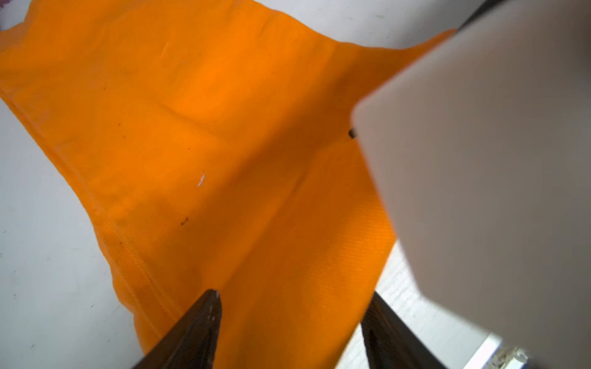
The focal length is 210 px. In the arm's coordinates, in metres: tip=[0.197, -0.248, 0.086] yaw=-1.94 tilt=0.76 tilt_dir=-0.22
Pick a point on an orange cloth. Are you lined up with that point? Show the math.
Orange cloth: pixel (183, 105)
Going straight down, the gripper lands at: (304, 275)
Gap right in the image ≈ -0.118 m
Gap up in the image ≈ 0.146 m
Image right, in the arm's axes = (cos(yaw), sin(yaw)) = (cos(-1.94), sin(-1.94)) = (-0.361, -0.933)
Image up, in the arm's axes = (-sin(yaw), cos(yaw)) = (0.933, -0.361)
Move = gap right × image right + gap up × image up = -0.118 × (-0.361, -0.933) + 0.146 × (0.933, -0.361) = (0.179, 0.057) m
Target = tip + move = (0.197, -0.248) + (0.179, 0.057) = (0.376, -0.191) m
Length of the move = √(0.179² + 0.057²) = 0.188 m
Lined up (within 0.02 m)? 0.188 ≥ 0.02, so no
